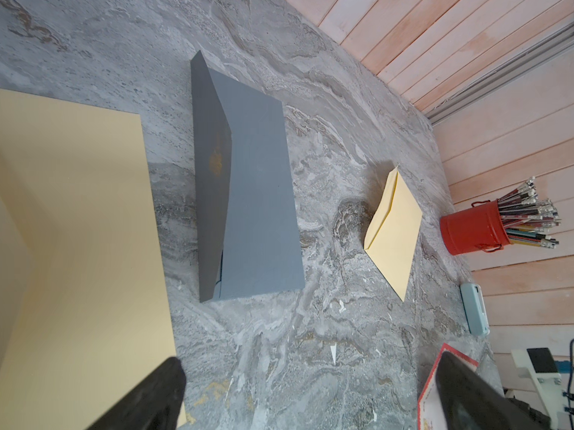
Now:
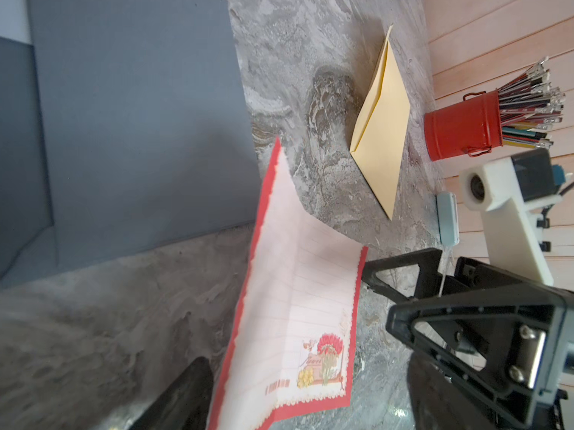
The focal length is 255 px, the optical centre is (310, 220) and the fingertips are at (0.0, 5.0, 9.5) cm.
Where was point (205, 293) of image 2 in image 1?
[270, 324]
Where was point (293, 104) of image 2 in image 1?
[324, 223]
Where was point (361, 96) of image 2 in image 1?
[373, 212]
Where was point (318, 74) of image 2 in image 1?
[341, 204]
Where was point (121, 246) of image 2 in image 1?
[240, 293]
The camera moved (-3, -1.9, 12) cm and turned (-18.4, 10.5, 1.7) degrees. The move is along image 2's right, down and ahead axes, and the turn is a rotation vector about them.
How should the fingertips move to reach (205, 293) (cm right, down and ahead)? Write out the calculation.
In image 1: (270, 324)
Lens distortion: small, but non-square pixels can throw off triangulation
Estimated depth ≈ 12.3 cm
Right of the camera ≈ -5.1 cm
Down from the camera ≈ 3.3 cm
From the fingertips = (right, down, depth) - fingertips = (-5.1, 3.3, 12.3) - (0.0, 5.0, 9.5) = (-5.1, -1.7, 2.8) cm
Would the fingertips close on that exact spot? no
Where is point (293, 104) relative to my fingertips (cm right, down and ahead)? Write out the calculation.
In image 1: (324, 223)
Lens distortion: small, but non-square pixels can throw off triangulation
Estimated depth ≈ 18.6 cm
Right of the camera ≈ -1.3 cm
Down from the camera ≈ -8.0 cm
From the fingertips = (right, down, depth) - fingertips = (-1.3, -8.0, 18.6) - (0.0, 5.0, 9.5) = (-1.3, -13.0, 9.1) cm
Would the fingertips close on that exact spot? no
